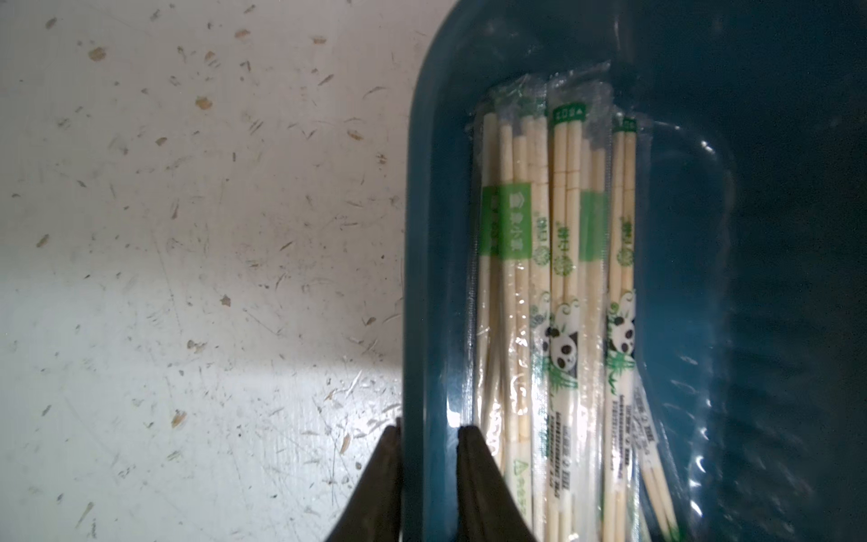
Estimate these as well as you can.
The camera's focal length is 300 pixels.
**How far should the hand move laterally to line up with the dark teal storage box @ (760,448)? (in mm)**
146 mm to the right

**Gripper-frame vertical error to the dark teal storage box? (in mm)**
40 mm down

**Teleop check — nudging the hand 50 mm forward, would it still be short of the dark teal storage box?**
no

